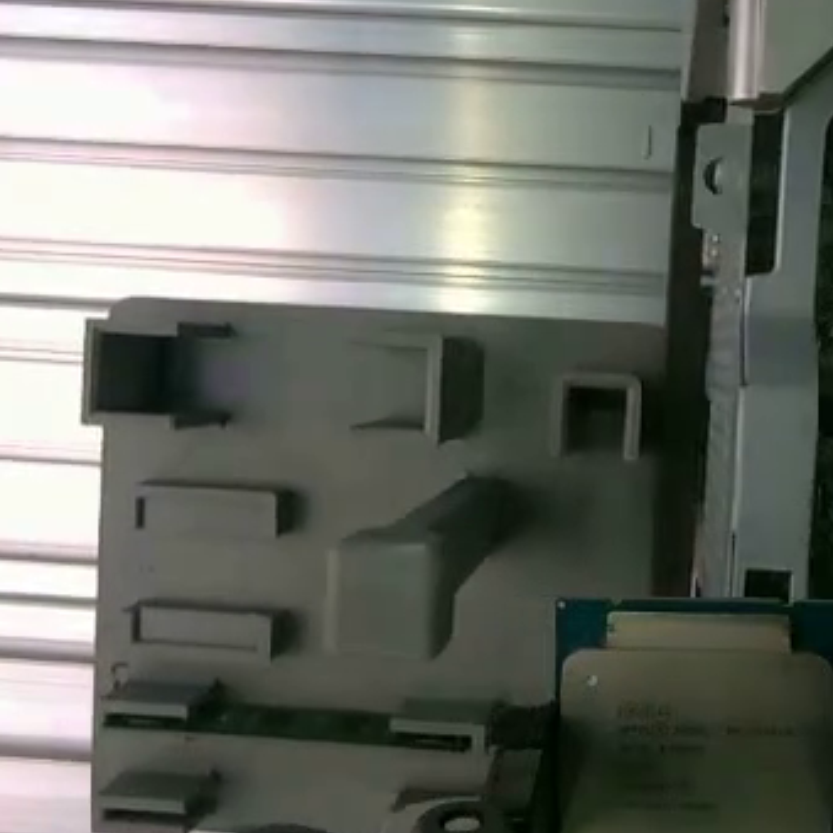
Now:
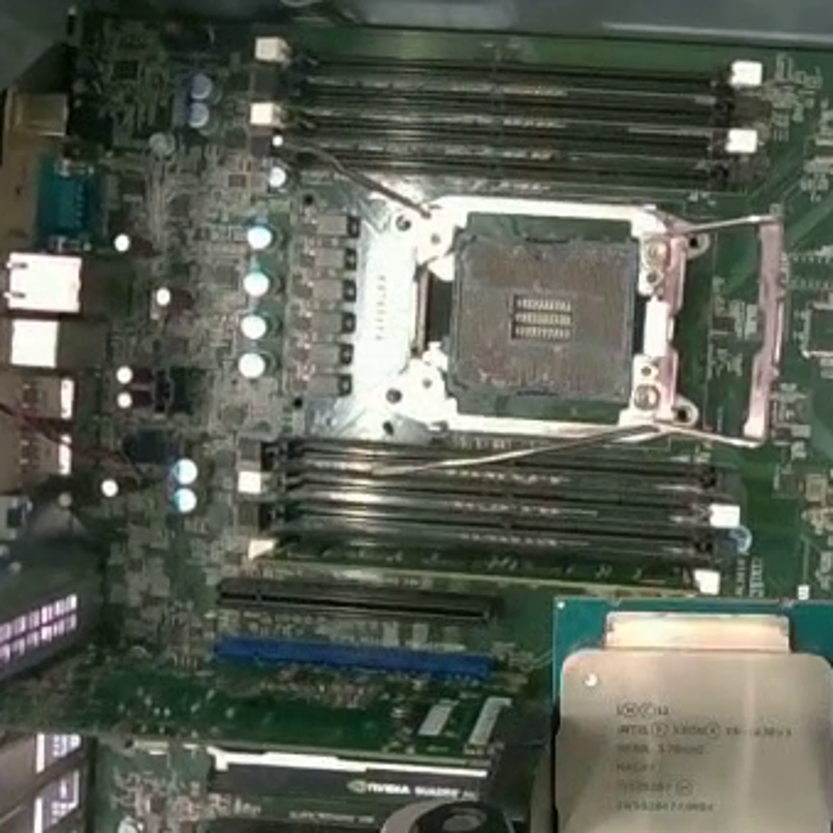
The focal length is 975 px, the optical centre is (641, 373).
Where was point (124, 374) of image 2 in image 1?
hidden
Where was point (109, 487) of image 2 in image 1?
hidden
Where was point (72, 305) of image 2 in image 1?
hidden
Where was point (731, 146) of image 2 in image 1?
out of view
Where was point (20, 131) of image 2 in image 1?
hidden
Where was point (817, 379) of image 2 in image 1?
out of view
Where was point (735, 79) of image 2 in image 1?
out of view
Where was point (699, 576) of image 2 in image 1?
out of view
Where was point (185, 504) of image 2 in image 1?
out of view
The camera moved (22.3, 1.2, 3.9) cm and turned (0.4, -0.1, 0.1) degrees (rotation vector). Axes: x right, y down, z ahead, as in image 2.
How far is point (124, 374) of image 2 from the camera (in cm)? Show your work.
Match in image 1: hidden, so can't triangulate
Estimated depth ≈ 30.9 cm
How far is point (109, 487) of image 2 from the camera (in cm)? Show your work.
Match in image 1: hidden, so can't triangulate
Estimated depth ≈ 31.0 cm
